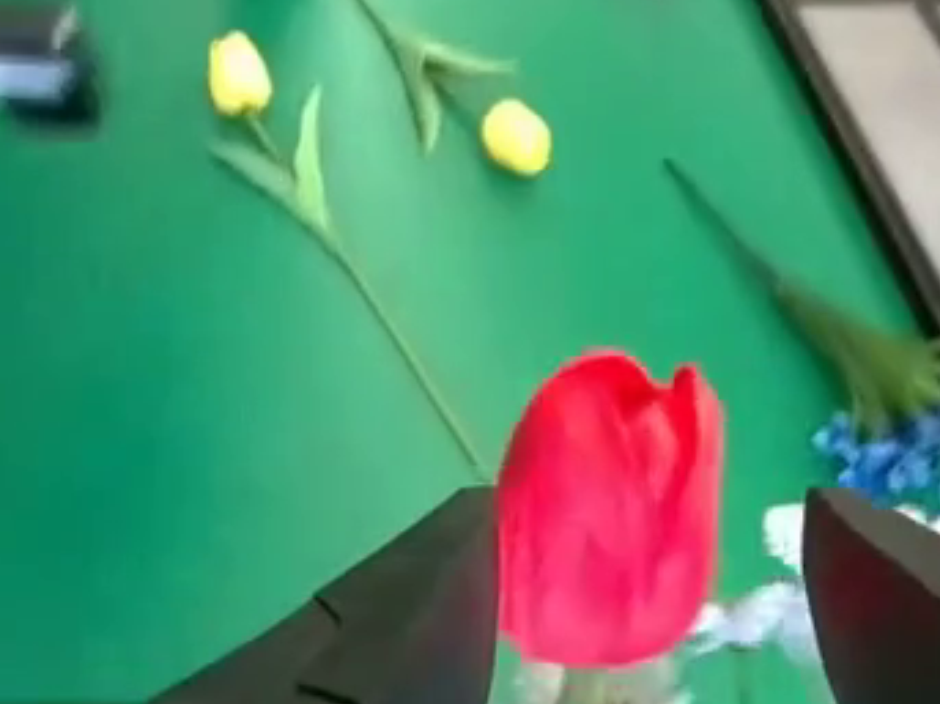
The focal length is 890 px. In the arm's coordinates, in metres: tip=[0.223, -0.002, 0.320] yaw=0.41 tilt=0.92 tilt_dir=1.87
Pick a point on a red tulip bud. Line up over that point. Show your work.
Red tulip bud: pixel (609, 505)
Where the gripper would land: (639, 543)
Error right in the image ≈ -0.004 m
Error up in the image ≈ 0.004 m
Image right, in the arm's axes = (cos(yaw), sin(yaw)) = (cos(0.41), sin(0.41)) = (0.917, 0.399)
Image up, in the arm's axes = (-sin(yaw), cos(yaw)) = (-0.399, 0.917)
Move = error right * image right + error up * image up = -0.004 * (0.917, 0.399) + 0.004 * (-0.399, 0.917) = (-0.005, 0.002) m
Target = tip + move = (0.223, -0.002) + (-0.005, 0.002) = (0.218, 0.000) m
Length of the move = sqrt((-0.005)^2 + 0.002^2) = 0.005 m
Already lined up (within 0.02 m)? 0.005 < 0.02, so yes
